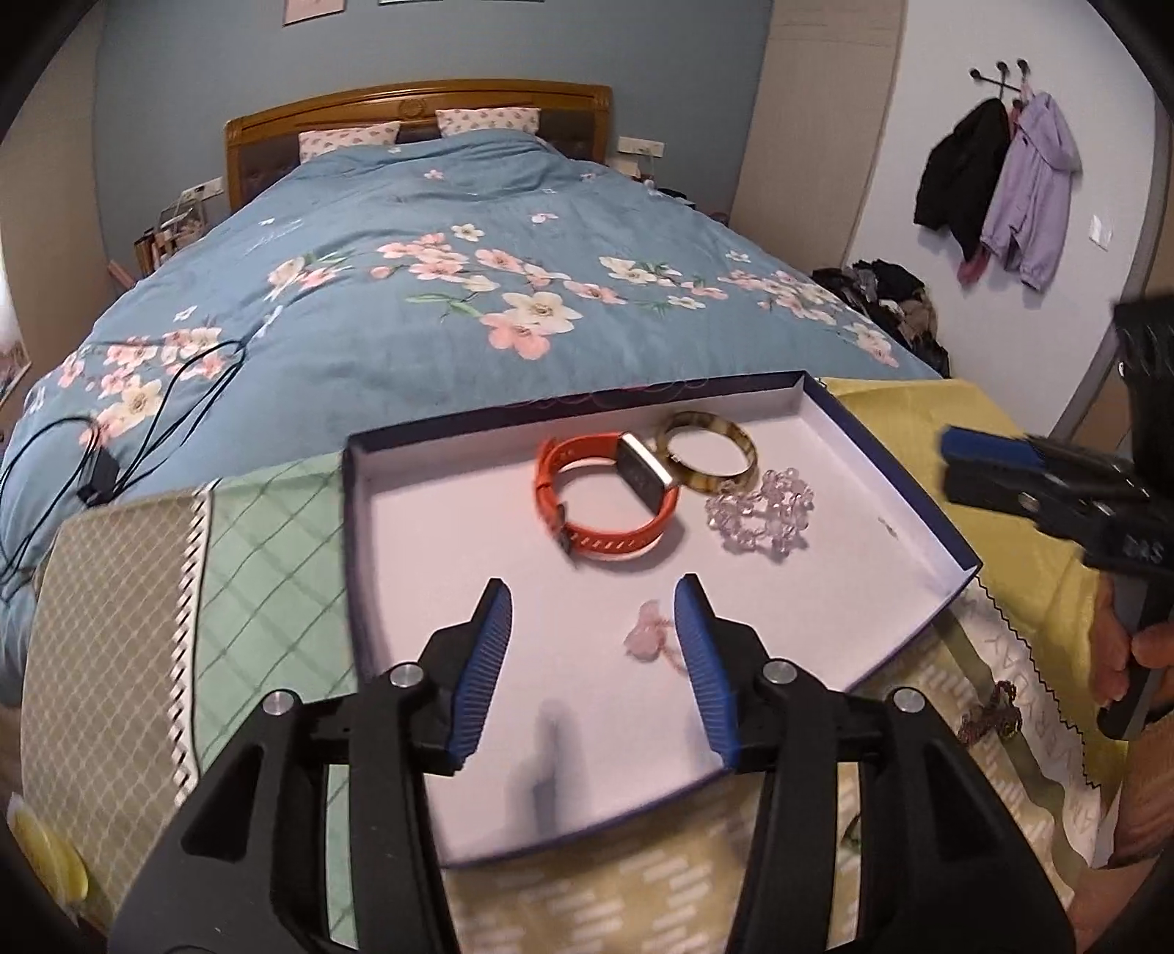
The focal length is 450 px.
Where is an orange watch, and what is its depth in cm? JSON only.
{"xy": [642, 472], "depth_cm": 21.7}
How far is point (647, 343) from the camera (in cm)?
49.1
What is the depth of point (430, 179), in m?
1.184
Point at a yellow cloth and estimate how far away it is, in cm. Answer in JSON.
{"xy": [907, 409], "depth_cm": 34.3}
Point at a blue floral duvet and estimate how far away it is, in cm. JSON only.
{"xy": [475, 269], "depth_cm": 55.4}
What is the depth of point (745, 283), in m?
0.791
